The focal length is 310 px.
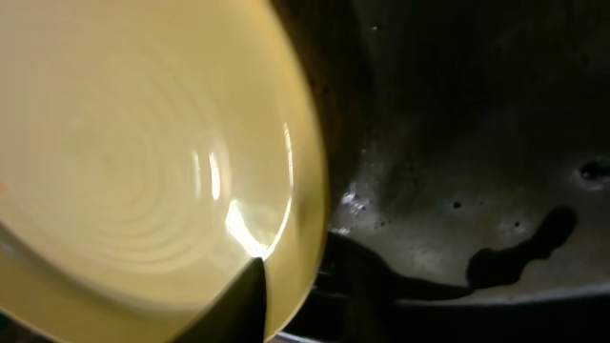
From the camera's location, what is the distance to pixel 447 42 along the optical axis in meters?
0.07

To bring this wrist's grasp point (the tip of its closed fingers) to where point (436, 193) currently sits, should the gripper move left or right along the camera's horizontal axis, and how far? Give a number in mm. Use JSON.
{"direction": "right", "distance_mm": 42}

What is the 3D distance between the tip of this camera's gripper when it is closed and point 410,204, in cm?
4.3

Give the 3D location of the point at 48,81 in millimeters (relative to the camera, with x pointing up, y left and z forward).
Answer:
(33, 93, 113)

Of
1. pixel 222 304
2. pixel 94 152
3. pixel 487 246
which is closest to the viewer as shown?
pixel 222 304

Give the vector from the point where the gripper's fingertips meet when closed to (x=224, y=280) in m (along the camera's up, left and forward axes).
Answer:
(-0.010, 0.031, 0.030)

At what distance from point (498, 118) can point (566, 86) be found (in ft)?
0.05

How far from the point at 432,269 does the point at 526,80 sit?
6.9cm

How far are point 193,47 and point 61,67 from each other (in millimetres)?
53

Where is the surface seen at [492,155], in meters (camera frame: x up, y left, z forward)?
(0.004, -0.053, 0.085)

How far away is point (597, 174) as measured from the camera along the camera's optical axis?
0.260ft

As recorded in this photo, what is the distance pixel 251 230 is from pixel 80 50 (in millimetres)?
88

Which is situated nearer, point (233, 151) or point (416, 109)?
point (416, 109)

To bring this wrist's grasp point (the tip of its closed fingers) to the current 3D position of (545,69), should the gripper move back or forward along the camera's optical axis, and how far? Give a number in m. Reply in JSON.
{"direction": "back", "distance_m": 0.024}

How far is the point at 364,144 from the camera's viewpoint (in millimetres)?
97

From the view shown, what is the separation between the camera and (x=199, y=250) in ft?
0.41

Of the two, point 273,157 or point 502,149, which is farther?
point 273,157

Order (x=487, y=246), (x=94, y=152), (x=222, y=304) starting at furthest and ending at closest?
1. (x=94, y=152)
2. (x=487, y=246)
3. (x=222, y=304)

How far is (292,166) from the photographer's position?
10.5 cm

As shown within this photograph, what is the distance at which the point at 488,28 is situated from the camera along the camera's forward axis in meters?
0.07

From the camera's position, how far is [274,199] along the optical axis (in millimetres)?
110

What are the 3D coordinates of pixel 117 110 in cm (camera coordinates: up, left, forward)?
(2.2, 6.8, 11.4)

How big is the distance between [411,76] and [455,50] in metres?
0.01

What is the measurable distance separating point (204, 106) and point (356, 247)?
7.5 centimetres

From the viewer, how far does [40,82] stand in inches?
4.44

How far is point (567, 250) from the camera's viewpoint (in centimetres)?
9.1

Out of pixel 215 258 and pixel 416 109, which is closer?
pixel 416 109
